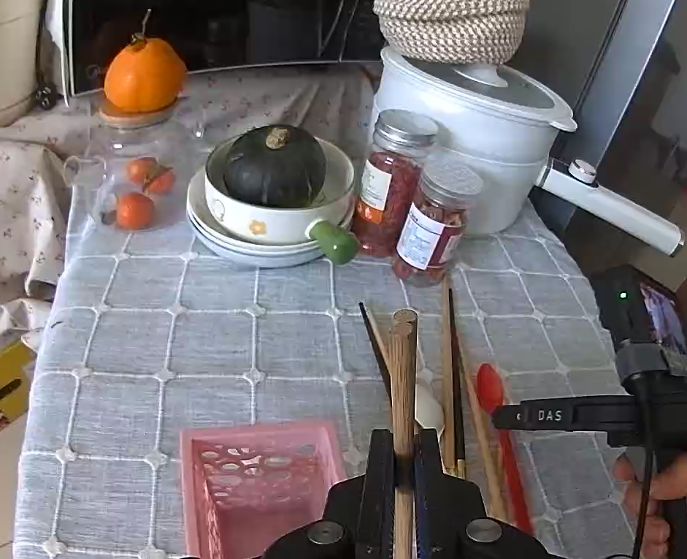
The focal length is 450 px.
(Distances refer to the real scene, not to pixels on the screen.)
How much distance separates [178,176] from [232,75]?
19.1 cm

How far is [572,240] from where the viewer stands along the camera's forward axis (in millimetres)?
719

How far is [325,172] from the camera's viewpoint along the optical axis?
17.28 inches

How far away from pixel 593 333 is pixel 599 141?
0.32 meters

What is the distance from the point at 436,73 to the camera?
0.45 meters

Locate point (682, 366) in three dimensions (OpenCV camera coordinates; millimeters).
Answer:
(189, 45, 195)

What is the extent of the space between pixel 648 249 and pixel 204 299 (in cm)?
151.3

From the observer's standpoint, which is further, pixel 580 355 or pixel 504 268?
pixel 504 268

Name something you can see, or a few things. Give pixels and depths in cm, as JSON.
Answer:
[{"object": "dark squash", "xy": [273, 172], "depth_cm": 39.6}, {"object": "white pot", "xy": [477, 128], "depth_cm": 42.4}, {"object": "pink basket", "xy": [258, 487], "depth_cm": 24.0}]

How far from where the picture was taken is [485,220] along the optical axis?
511 millimetres

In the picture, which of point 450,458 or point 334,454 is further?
point 450,458

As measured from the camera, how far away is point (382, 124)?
39.5 centimetres

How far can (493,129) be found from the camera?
42.2 centimetres

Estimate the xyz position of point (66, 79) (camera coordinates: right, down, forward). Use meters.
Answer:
(-0.327, -0.237, 0.410)

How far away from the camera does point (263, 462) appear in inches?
8.79

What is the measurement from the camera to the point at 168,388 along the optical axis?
0.32 m

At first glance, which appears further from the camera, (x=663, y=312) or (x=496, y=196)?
(x=496, y=196)

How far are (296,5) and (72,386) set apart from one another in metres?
0.52
